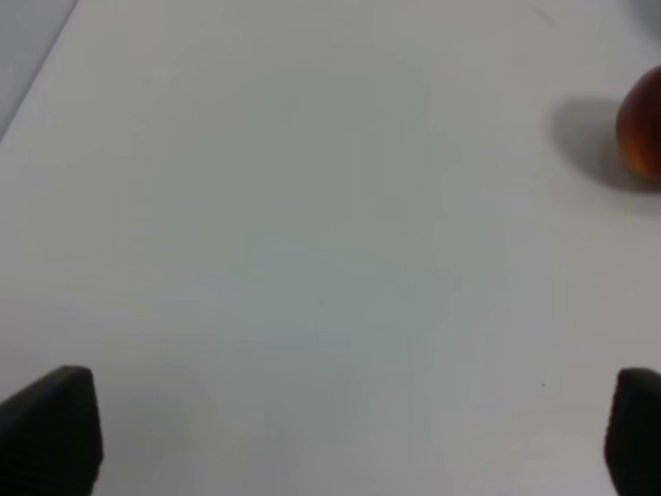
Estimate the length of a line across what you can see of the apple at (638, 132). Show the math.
Actual size ≈ 5.9 cm
Edge pixels: (638, 81), (638, 174)
Size in pixels = 174 - 81 = 93 px
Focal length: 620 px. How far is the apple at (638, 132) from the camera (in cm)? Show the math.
Depth = focal length * actual size / size in pixels = 620 * 5.9 / 93 = 39.3 cm
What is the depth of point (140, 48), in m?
0.478
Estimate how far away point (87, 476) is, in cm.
11.7
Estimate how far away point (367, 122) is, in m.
0.447
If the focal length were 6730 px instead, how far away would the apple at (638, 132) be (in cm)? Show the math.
Depth = focal length * actual size / size in pixels = 6730 * 5.9 / 93 = 427.0 cm
